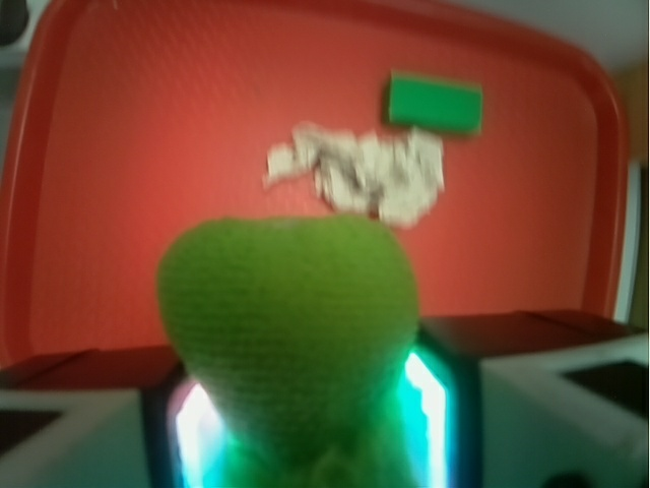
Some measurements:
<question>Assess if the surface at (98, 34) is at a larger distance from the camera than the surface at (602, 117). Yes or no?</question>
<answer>no</answer>
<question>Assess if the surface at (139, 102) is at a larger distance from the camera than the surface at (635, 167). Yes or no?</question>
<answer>no</answer>
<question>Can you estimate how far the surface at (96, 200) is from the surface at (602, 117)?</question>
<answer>That's roughly 357 mm.</answer>
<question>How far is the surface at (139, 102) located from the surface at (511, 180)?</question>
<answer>Roughly 248 mm.</answer>
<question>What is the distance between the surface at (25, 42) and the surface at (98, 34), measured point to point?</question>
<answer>I'd say 53 mm.</answer>
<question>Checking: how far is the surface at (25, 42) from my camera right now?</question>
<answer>It's 193 mm away.</answer>
